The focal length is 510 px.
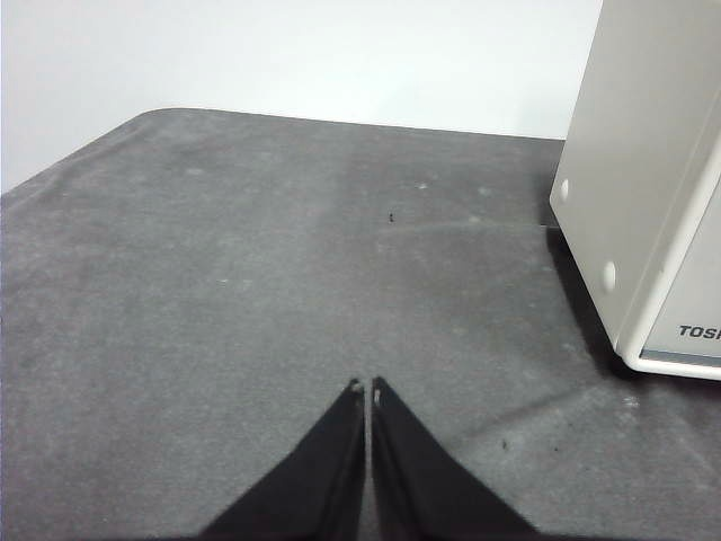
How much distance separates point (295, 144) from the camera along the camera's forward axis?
2.022ft

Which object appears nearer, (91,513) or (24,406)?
(91,513)

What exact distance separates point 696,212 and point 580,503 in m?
0.138

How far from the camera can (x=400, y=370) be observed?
0.983 feet

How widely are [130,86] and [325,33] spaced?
27.9 cm

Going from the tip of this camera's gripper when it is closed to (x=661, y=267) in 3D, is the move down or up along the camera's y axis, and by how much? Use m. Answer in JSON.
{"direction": "up", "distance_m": 0.031}

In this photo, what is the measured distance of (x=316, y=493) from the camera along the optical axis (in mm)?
74

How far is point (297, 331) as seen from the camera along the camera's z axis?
1.061ft

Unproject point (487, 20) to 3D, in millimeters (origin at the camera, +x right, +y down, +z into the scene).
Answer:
(141, -300, 615)

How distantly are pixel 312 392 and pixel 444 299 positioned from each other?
12.6cm

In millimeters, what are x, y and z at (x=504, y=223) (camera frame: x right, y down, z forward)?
(124, -43, 469)

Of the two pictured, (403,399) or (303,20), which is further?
(303,20)

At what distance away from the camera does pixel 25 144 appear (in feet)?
2.480

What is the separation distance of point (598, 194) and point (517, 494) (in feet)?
0.631

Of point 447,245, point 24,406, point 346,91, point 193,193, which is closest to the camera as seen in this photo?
point 24,406

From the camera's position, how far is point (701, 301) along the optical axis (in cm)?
24.8

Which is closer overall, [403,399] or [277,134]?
[403,399]

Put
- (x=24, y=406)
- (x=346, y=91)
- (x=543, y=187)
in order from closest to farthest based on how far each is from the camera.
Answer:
1. (x=24, y=406)
2. (x=543, y=187)
3. (x=346, y=91)

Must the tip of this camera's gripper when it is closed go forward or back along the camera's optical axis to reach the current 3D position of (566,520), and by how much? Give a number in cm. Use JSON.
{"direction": "forward", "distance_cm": 10.3}

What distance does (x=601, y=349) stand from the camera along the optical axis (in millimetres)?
325

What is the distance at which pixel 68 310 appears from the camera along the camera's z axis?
33.0 cm

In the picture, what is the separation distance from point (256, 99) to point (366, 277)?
41.9cm

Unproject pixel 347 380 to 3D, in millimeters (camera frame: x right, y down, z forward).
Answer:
(-12, 62, 290)

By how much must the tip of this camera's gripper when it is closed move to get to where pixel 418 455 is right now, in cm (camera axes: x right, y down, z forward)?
(0.7, 0.1, -3.9)

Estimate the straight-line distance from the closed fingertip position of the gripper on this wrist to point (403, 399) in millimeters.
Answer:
163

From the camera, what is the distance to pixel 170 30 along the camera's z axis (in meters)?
0.654

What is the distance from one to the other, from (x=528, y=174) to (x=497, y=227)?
14.6cm
